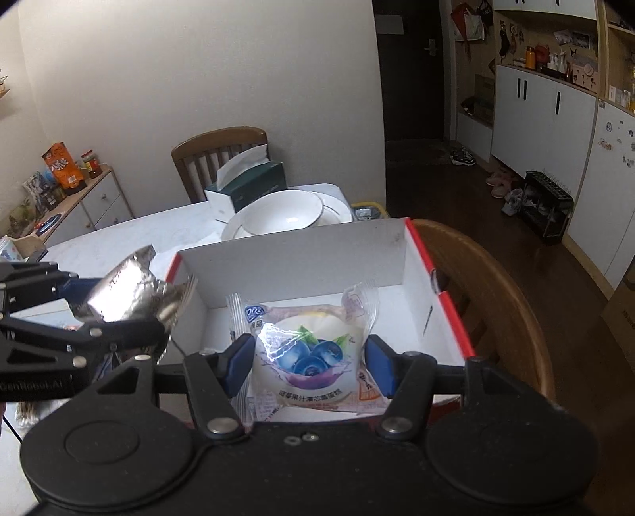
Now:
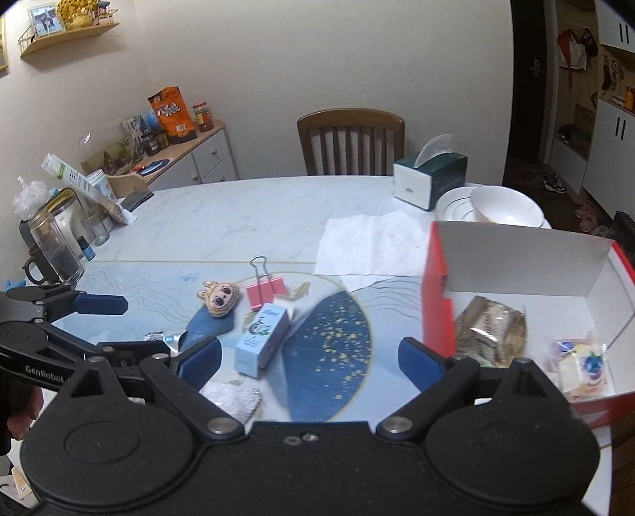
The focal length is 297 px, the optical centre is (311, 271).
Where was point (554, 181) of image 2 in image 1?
[461, 155]
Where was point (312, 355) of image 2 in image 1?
hidden
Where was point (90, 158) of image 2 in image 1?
[0, 224]
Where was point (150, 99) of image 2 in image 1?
[43, 157]
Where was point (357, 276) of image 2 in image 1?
hidden
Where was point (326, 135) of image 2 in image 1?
[200, 160]
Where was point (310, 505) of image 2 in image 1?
on the gripper
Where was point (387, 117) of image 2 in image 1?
[249, 132]
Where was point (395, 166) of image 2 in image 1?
[205, 192]
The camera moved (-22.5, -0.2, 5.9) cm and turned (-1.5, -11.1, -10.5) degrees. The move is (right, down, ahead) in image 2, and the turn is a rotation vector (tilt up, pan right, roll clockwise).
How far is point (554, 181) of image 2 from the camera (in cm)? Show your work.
Match in image 1: (461, 155)
Lens distortion: too large to triangulate
Estimated depth ≈ 189.8 cm
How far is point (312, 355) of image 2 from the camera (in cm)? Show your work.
Match in image 1: hidden, so can't triangulate
Estimated depth ≈ 32.9 cm
